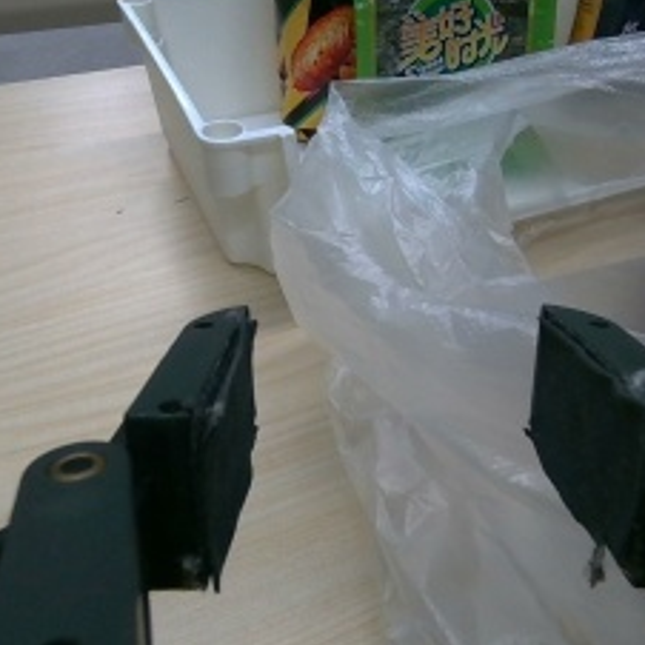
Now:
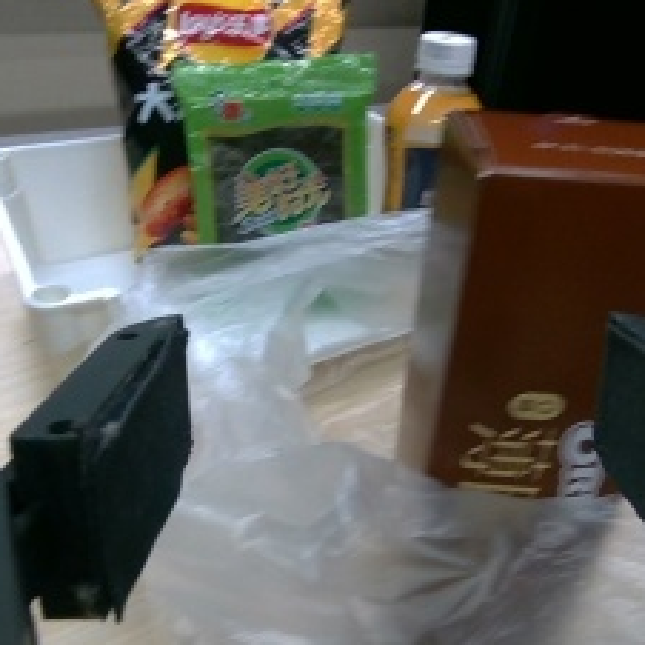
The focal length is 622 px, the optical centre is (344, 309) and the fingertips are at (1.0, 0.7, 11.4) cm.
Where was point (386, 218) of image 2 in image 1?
[624, 41]
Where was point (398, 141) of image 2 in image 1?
out of view
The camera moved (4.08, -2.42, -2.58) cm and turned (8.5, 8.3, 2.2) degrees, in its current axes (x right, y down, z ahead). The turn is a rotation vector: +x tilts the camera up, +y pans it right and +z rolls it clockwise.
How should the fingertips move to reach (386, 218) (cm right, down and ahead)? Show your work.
Match in image 1: (624, 41)
Lens distortion: small
Corrected for the turn = (624, 41) rotated by (-8.5, -8.3, -2.2) degrees = (503, 147)
Disparity in x = 503 - 386 = 117 px
Pixels from centre = 503 - 344 = 159 px
Depth = (focal length × move right - pixels from centre × move ahead) / disparity = (622 × 4.08 - 159 × (-2.58)) / 117 = (2537.76 - (-410.22)) / 117 = 2947.98 / 117 = 25.2 cm
Right of the camera = (x - centre x) × depth / focal length = (386 - 344) × 25.2 / 622 = 1.7 cm
Down from the camera = (y - centre y) × depth / focal length = (218 - 309) × 25.2 / 622 = -3.7 cm
From the fingertips = (right, down, depth) - fingertips = (1.7, -3.7, 25.2) - (1.0, 0.7, 11.4) = (0.7, -4.4, 13.8) cm
Would the fingertips close on that exact spot? no
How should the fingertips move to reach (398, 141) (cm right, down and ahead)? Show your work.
Match in image 1: out of view, so can't triangulate
Estimated depth ≈ 35.2 cm
Right of the camera = (x - centre x) × depth / focal length = (398 - 344) × 35.2 / 622 = 3.1 cm
Down from the camera = (y - centre y) × depth / focal length = (141 - 309) × 35.2 / 622 = -9.5 cm
From the fingertips = (right, down, depth) - fingertips = (3.1, -9.5, 35.2) - (1.0, 0.7, 11.4) = (2.1, -10.2, 23.8) cm
Would the fingertips close on that exact spot? no
